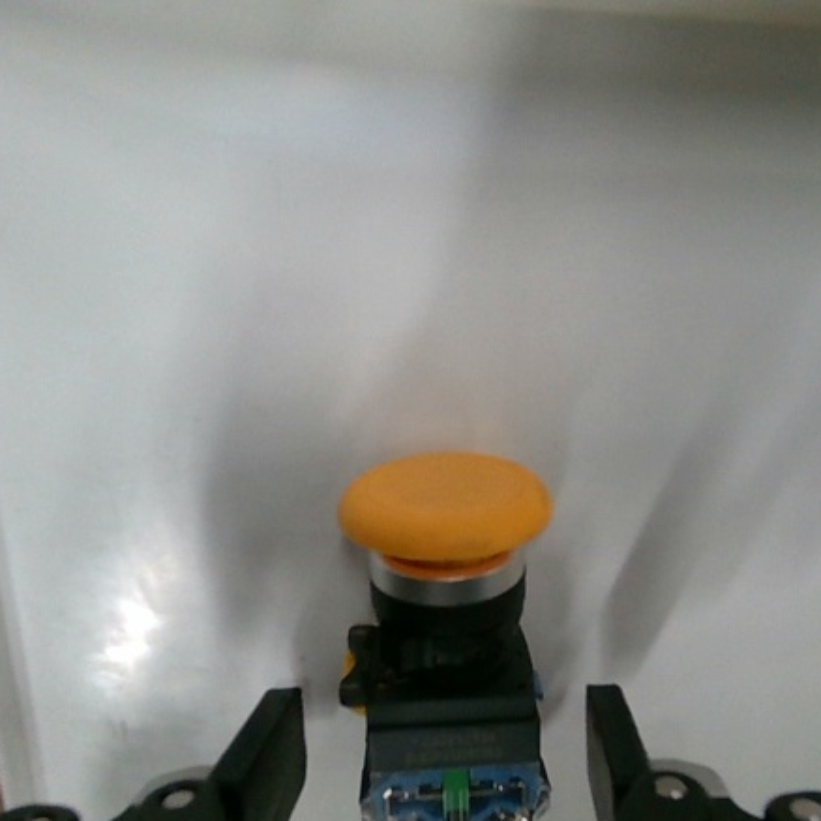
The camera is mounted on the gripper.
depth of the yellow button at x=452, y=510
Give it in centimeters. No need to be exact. Roughly 13 centimeters
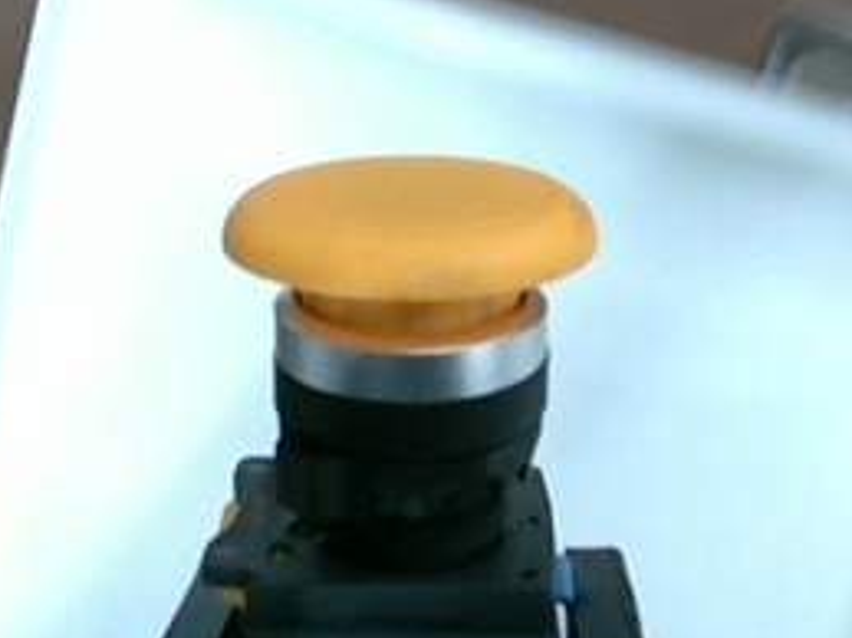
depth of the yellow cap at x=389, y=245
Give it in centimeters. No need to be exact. Roughly 13 centimeters
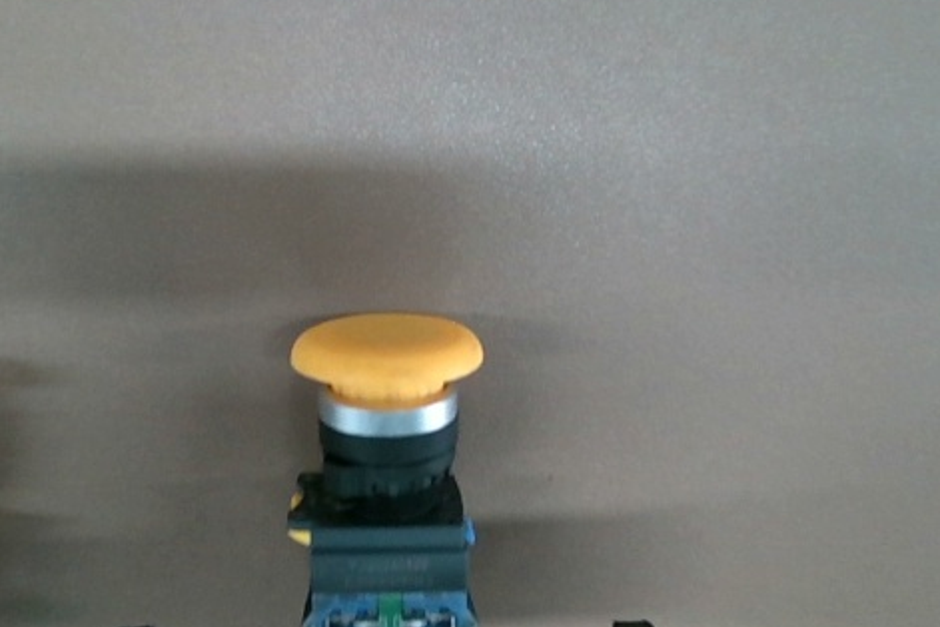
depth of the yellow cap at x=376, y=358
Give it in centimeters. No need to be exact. Roughly 15 centimeters
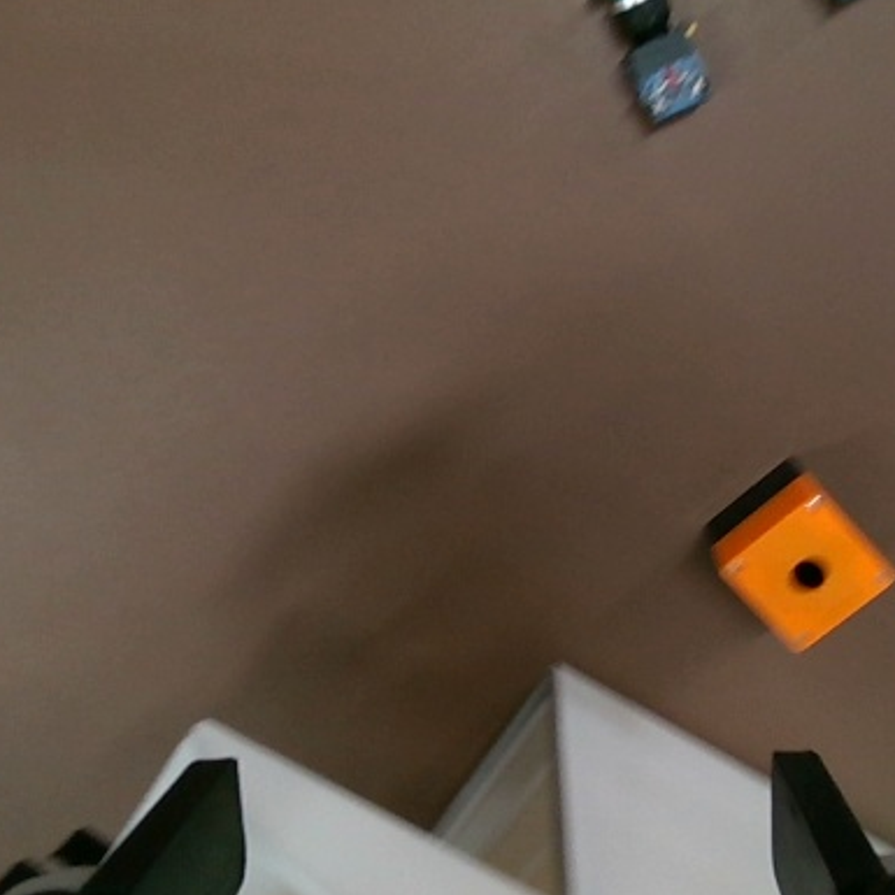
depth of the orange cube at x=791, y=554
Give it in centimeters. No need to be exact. Roughly 53 centimeters
